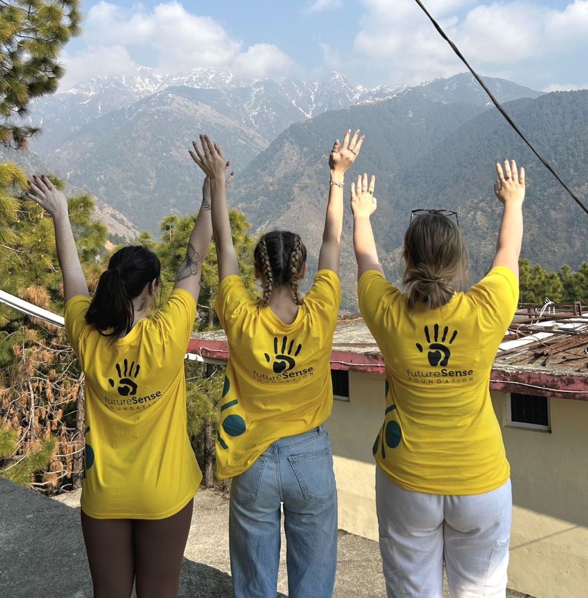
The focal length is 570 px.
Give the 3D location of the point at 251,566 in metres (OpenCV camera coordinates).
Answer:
(-0.14, 0.91, 1.94)

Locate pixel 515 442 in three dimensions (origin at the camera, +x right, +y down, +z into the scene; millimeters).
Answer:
(2183, 1407, 5648)

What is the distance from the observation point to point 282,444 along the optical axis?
6.18 feet

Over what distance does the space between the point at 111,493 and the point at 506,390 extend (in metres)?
4.10

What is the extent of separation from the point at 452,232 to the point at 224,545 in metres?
7.21

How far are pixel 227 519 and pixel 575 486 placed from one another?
5.67 m

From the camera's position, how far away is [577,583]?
528 cm

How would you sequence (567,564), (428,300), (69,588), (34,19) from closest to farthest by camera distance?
1. (428,300)
2. (69,588)
3. (567,564)
4. (34,19)

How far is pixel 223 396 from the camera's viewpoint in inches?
77.0

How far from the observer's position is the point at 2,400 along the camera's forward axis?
11.2m

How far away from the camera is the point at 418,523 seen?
1.75 metres

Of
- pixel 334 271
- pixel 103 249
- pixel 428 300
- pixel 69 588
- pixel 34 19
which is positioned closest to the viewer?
pixel 428 300

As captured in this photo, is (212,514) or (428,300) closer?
(428,300)

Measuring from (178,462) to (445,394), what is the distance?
873 mm

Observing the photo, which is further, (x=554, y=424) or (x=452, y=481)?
(x=554, y=424)

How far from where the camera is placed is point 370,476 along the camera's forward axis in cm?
682

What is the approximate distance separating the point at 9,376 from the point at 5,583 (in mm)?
9825

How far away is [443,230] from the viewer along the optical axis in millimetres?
1682

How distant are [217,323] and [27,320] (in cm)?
507

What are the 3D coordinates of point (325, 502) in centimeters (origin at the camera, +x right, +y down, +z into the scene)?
(11, 67, 189)

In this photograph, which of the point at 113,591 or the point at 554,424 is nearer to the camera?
the point at 113,591

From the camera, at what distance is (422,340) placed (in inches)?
68.2

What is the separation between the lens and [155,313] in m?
1.83
